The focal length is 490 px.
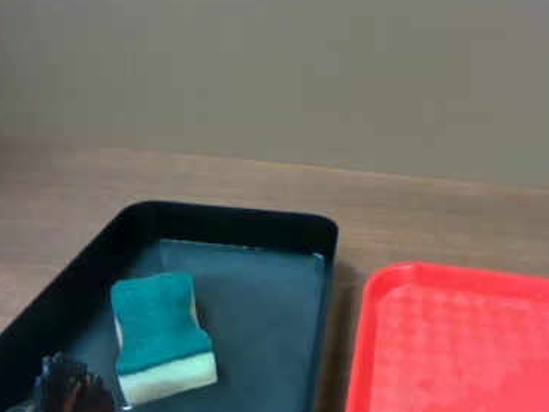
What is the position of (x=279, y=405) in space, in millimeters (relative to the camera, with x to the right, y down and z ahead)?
(3, 121, 292)

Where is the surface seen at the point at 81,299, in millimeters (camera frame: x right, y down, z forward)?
(-136, 67, 368)

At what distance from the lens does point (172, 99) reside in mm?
629

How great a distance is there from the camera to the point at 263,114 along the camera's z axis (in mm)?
611

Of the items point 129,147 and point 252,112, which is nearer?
point 252,112

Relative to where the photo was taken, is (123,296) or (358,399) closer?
(358,399)

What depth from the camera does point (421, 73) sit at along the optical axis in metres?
0.544

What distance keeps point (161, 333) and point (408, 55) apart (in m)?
0.404

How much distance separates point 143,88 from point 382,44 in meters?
0.296

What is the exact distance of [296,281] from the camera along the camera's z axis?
0.400 meters

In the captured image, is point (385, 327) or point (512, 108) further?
point (512, 108)

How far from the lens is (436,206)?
52.2cm

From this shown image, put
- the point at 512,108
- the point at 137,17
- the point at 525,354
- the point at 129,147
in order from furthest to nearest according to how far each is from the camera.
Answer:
1. the point at 129,147
2. the point at 137,17
3. the point at 512,108
4. the point at 525,354

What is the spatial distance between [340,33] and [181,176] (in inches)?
9.77

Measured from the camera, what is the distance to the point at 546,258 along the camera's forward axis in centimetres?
42.7

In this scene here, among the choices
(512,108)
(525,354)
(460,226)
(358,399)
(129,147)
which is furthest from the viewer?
(129,147)

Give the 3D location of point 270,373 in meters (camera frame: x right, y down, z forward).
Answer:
(-0.002, 0.109, 0.315)

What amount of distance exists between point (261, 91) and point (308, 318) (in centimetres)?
32.7

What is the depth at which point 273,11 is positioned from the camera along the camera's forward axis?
1.812 ft

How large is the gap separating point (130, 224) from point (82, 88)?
0.293 m

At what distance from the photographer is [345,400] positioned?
0.969ft

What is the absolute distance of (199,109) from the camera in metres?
0.627

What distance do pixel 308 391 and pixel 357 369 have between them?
3.3 centimetres
